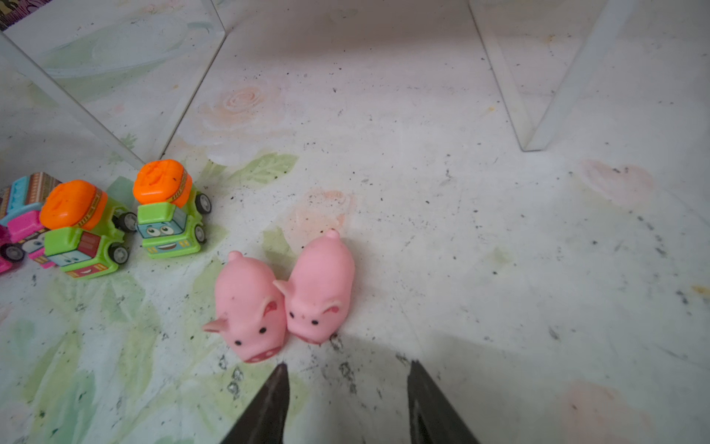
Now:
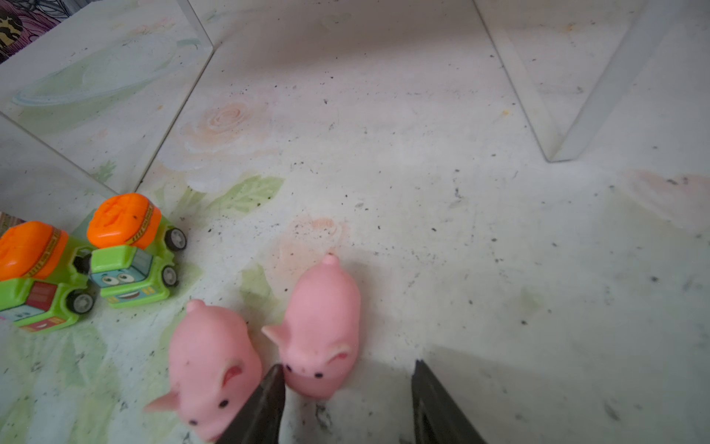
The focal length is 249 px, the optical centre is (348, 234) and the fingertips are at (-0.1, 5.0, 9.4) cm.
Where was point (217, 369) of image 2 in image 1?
[259, 303]
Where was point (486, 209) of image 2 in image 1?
[470, 187]
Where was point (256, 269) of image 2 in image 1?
[276, 230]
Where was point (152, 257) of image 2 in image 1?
[186, 215]
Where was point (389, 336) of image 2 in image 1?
[388, 283]
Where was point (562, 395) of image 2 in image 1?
[519, 323]
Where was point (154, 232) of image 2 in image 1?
[187, 194]
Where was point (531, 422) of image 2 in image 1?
[495, 342]
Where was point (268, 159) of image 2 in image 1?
[283, 138]
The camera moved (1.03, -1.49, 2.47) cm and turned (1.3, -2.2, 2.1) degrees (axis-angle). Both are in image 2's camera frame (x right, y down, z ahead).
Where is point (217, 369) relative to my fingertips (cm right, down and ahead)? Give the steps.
In image 1: (259, 303)
Lens distortion: small
Corrected for the turn = (259, 303) rotated by (-1.3, 2.2, -2.1) degrees = (272, 311)
Disparity in y = 311 − 369 = -58 px
Pixels from centre = 311 − 234 = 77 px
Depth = (focal length × move down − pixels from centre × move ahead) ÷ disparity = (249 × (-1.49) − 77 × 2.47) ÷ (-58) = (-371.01 − 190.19) ÷ (-58) = -561.2 ÷ (-58) = 9.7 cm
Right of the camera ≈ -5.1 cm
Down from the camera ≈ 4.9 cm
Offset = (right, down, depth) − fingertips = (-5.1, 4.9, 9.7) − (-0.1, 5.0, 9.4) = (-5.0, -0.1, 0.3) cm
Is that point where the fingertips would close? maybe
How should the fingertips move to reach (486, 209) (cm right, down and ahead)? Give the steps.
In image 1: (470, 187)
Lens distortion: small, but non-square pixels can throw off triangulation
Estimated depth ≈ 12.8 cm
Right of the camera = (x − centre x) × depth ÷ focal length = (486 − 348) × 12.8 ÷ 249 = 7.1 cm
Down from the camera = (y − centre y) × depth ÷ focal length = (209 − 234) × 12.8 ÷ 249 = -1.3 cm
Offset = (right, down, depth) − fingertips = (7.1, -1.3, 12.8) − (-0.1, 5.0, 9.4) = (7.2, -6.3, 3.4) cm
Is that point where the fingertips would close? no
